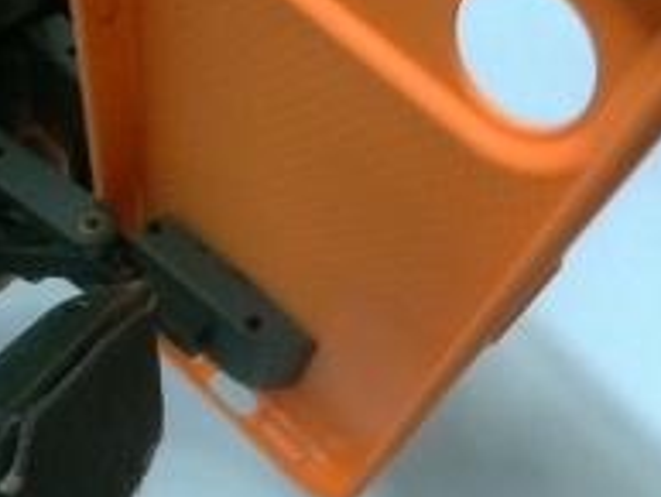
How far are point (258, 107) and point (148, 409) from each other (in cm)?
5.7

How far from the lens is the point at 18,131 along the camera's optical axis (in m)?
0.179

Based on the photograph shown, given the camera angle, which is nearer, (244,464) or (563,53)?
(244,464)

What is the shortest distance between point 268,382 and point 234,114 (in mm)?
52

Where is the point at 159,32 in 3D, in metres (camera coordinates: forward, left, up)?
(0.134, 0.030, 0.038)

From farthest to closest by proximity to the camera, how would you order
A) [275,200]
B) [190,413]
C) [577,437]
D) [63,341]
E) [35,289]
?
[35,289], [190,413], [577,437], [275,200], [63,341]

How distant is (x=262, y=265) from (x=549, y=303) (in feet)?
0.635

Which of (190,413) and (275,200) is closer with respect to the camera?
(275,200)

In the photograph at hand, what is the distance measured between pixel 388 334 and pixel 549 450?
15.9cm

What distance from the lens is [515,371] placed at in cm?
28.3

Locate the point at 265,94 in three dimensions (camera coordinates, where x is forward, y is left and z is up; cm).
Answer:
(12.3, 1.0, 2.5)

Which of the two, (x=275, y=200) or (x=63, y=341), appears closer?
(x=63, y=341)

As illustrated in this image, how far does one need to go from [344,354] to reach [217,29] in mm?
61

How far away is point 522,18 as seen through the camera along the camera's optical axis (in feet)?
1.510

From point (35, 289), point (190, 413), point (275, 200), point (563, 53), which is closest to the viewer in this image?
point (275, 200)

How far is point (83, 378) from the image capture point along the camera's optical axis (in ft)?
0.243

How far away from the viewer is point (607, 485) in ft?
0.806

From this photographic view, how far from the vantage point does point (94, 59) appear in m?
0.138

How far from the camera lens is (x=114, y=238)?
15.1 centimetres

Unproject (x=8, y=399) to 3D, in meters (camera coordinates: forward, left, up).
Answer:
(0.067, 0.028, -0.013)

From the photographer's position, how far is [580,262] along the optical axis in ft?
1.037

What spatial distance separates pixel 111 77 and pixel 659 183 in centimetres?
28.0

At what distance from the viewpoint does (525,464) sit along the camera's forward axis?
256 millimetres
